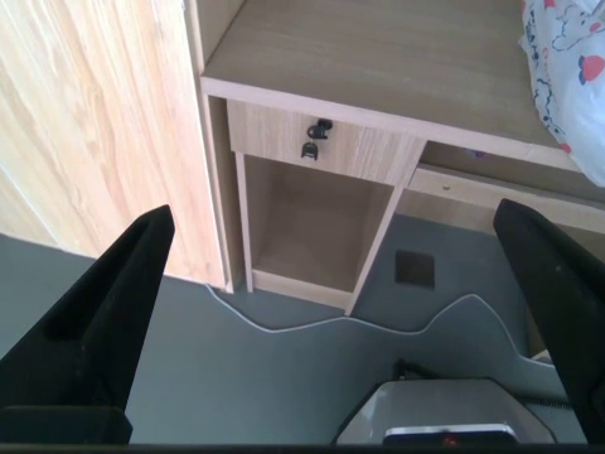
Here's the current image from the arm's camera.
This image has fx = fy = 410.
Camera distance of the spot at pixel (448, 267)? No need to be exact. It's 124 centimeters away.
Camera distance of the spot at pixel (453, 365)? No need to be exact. It's 107 centimeters away.
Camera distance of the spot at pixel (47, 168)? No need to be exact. It's 78 centimeters away.
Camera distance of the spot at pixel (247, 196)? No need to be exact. It's 80 centimeters away.
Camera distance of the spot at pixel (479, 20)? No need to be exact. It's 71 centimeters away.
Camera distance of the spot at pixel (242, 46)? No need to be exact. It's 60 centimeters away.
